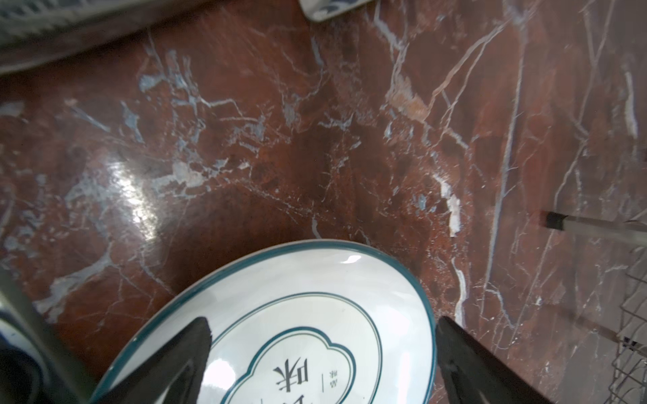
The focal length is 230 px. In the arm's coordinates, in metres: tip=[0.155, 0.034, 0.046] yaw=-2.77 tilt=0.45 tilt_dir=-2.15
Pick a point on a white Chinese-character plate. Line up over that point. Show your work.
White Chinese-character plate: pixel (317, 313)
Spot straight below the gripper: (299, 290)
Error right in the picture ~ 0.012 m
Error up in the picture ~ -0.020 m
Picture right, in the arm's axes = (cos(yaw), sin(yaw)) = (cos(-2.77), sin(-2.77)) = (-0.932, -0.363)
Picture up, in the arm's axes = (-sin(yaw), cos(yaw)) = (0.363, -0.932)
Move = error right * picture right + error up * picture up = 0.012 * (-0.932, -0.363) + (-0.020) * (0.363, -0.932) = (-0.018, 0.014) m
Target = tip + move = (0.155, 0.034) + (-0.018, 0.014) = (0.137, 0.048) m
Distance to move = sqrt((-0.018)**2 + 0.014**2) = 0.023 m
Already lined up (within 0.02 m)? 0.023 >= 0.02, so no
